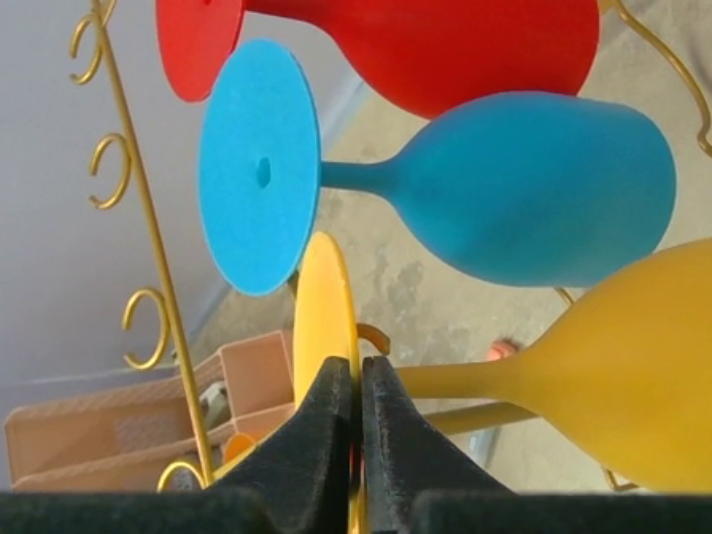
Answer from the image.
> Please compute the straight-line distance between the point at <530, 501> and the point at <372, 23>.
A. 26.0 cm
B. 44.0 cm
C. 74.7 cm
D. 15.3 cm
A
> Let me know the depth of the point at <530, 501>.
A. 3.4 cm
B. 1.8 cm
C. 1.0 cm
D. 6.1 cm
A
> Any idea how far the point at <150, 75> is from the point at <399, 334>?
A. 64.7 cm
B. 32.7 cm
B
> what is distance between the point at <196, 131> and the point at <42, 301>
A. 72.4 cm
B. 33.3 cm
C. 49.1 cm
B
> Depth of the point at <196, 131> from the viewer?
A. 32.1 cm
B. 68.9 cm
C. 318.1 cm
D. 148.1 cm
B
> What distance separates the point at <399, 334> from the camera?
A. 23.4 cm
B. 39.7 cm
C. 113.6 cm
D. 67.1 cm
D
